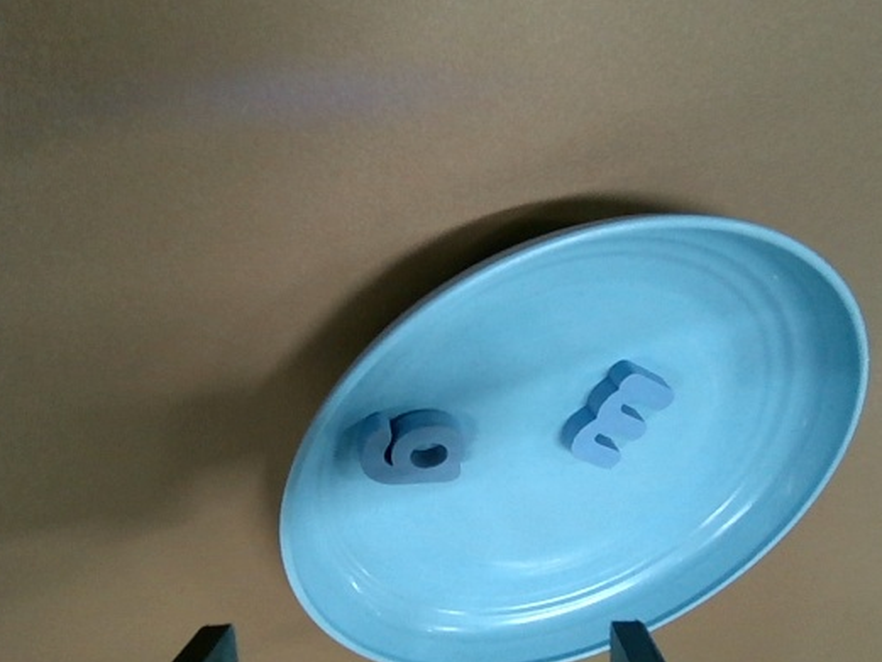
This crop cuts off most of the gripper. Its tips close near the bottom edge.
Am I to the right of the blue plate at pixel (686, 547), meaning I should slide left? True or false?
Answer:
false
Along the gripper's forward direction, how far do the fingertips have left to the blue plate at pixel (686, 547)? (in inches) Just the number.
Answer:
4
